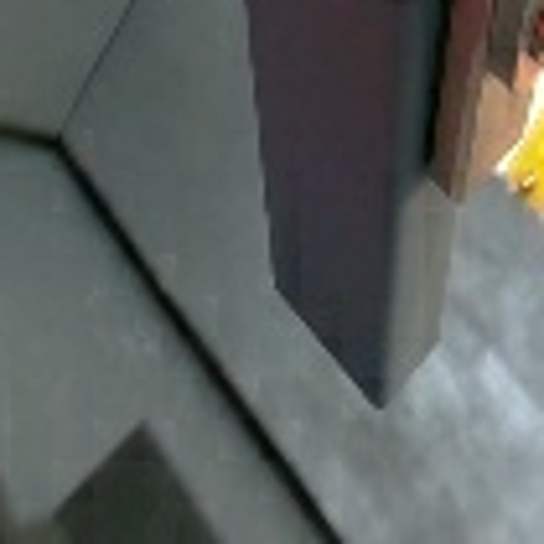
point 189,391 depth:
0.418 m
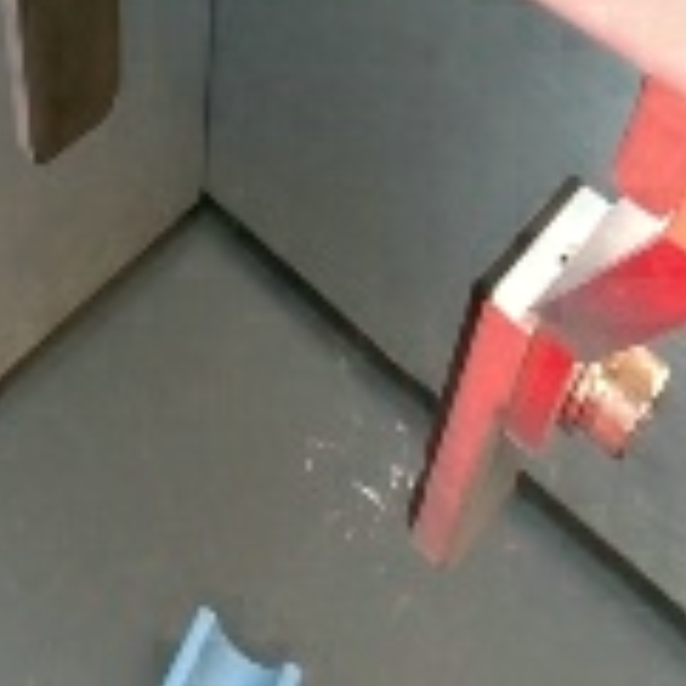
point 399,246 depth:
0.374 m
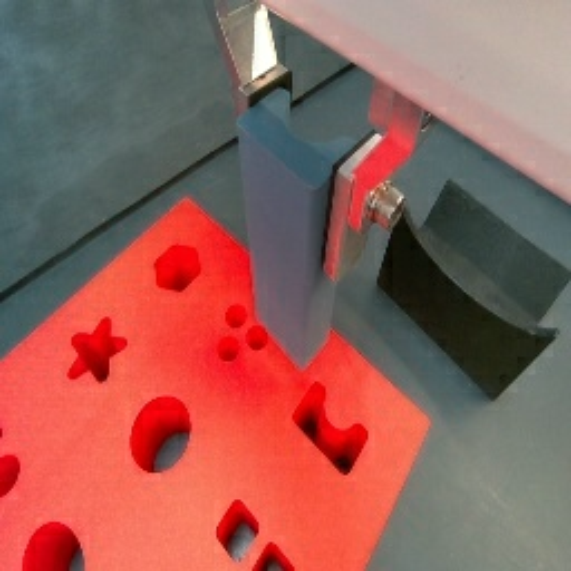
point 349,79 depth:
0.483 m
